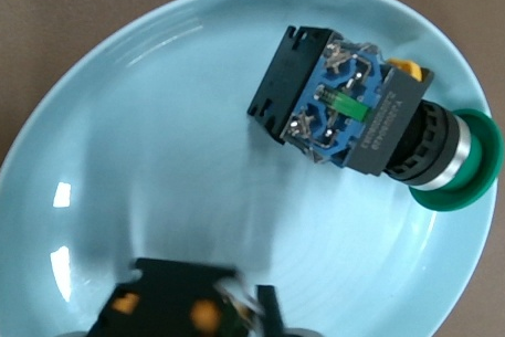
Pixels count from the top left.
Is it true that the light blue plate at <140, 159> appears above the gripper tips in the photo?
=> Yes.
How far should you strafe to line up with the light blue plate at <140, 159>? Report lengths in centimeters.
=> Left 1.7 centimeters.
